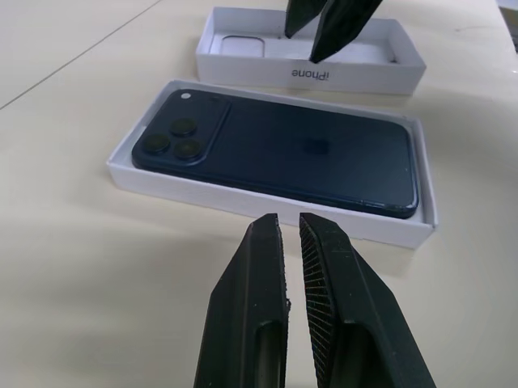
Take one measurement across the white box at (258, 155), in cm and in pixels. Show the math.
Actual size ≈ 18.3 cm
Endpoints: (129, 132), (431, 186)
Apparent size = √((431 − 129)² + (186 − 132)²) = 307 px
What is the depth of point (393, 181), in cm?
17.8
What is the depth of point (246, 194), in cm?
16.5
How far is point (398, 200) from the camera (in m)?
0.169
